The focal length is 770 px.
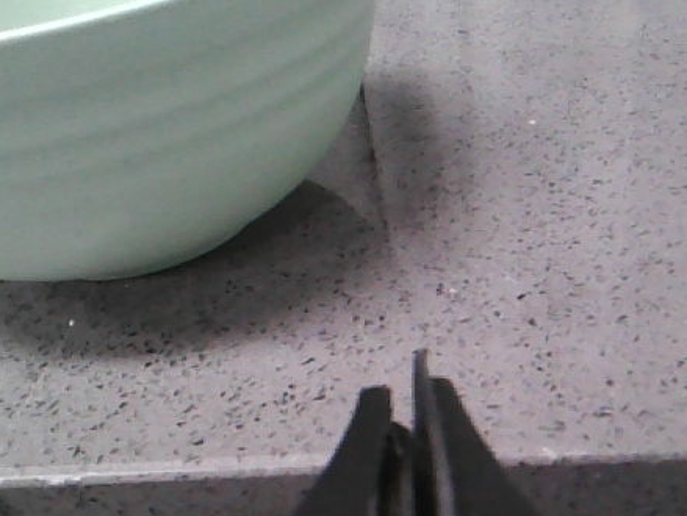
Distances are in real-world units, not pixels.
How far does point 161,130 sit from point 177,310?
0.074 metres

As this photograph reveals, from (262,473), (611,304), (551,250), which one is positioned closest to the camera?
(262,473)

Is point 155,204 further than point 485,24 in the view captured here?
No

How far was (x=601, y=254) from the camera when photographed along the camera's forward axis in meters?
0.226

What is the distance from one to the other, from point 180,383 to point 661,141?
187 mm

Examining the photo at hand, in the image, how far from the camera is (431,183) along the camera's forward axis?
0.902 feet

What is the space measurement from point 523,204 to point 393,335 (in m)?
0.074

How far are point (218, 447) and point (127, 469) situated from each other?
0.022 meters

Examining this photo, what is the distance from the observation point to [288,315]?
0.745 feet

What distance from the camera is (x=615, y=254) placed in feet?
0.739

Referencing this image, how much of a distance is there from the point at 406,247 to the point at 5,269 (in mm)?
114

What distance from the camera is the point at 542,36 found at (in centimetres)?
37.2

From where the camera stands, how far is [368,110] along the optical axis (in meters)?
0.333

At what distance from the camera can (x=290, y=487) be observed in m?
0.184

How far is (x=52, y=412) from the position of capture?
211 millimetres

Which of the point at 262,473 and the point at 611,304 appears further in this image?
the point at 611,304

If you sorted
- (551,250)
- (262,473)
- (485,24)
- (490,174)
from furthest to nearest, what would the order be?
1. (485,24)
2. (490,174)
3. (551,250)
4. (262,473)

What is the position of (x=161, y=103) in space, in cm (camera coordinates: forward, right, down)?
(17.5, -4.1, -3.5)

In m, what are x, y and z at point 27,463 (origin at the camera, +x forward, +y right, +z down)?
(0.198, -0.077, 0.050)

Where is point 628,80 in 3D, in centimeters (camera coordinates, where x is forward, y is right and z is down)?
(31.8, 12.0, -7.5)

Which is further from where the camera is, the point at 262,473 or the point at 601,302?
the point at 601,302

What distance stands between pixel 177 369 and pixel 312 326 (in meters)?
0.038

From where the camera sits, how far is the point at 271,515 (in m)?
0.188
